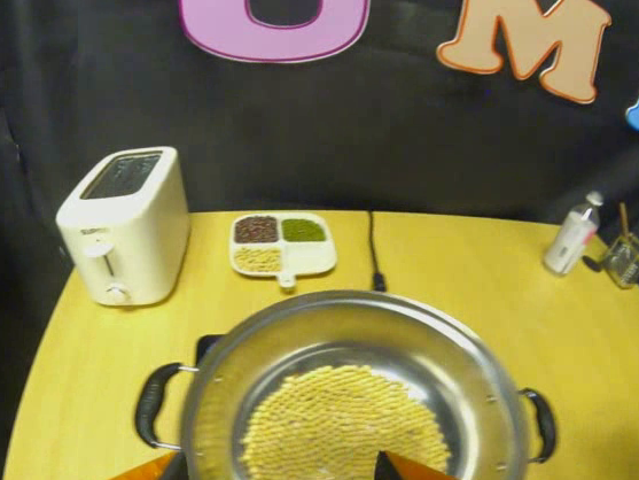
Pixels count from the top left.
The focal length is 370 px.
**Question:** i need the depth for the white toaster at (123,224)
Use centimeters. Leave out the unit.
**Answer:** 35.8

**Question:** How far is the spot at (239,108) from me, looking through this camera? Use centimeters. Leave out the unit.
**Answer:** 52.7

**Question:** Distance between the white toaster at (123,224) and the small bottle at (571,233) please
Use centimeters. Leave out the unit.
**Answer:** 66.5

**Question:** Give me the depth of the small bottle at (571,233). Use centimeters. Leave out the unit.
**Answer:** 52.5

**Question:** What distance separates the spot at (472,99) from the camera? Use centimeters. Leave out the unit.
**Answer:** 54.8

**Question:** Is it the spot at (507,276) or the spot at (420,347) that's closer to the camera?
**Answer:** spot at (420,347)

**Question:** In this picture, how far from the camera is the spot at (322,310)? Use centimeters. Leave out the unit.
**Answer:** 33.5

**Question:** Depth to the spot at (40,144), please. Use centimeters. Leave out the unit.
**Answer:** 48.1

